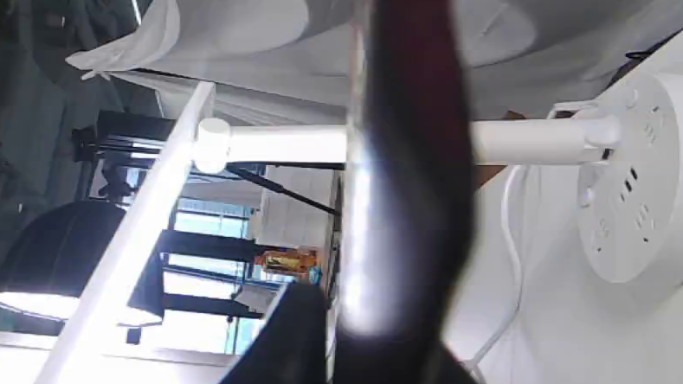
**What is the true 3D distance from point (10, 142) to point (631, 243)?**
Around 530cm, point to point.

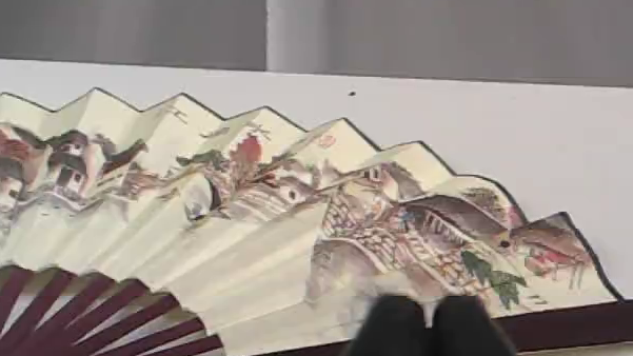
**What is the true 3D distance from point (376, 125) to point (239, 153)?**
Around 10cm, point to point.

